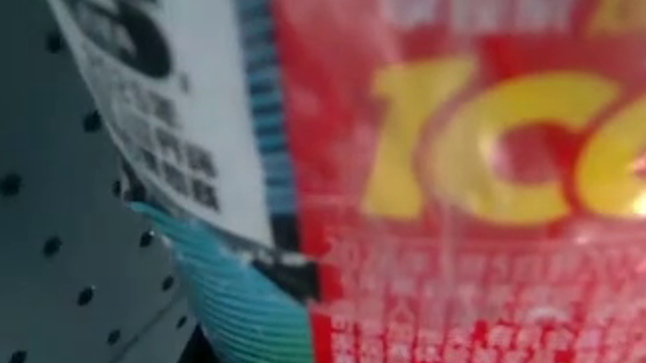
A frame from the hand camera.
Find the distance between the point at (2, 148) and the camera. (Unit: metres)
0.144m.
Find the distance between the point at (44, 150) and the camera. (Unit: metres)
0.153m.
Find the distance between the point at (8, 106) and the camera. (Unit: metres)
0.141m.
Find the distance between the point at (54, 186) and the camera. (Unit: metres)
0.160m.
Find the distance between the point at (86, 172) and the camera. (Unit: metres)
0.167m.
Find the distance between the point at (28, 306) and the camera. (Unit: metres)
0.169m.
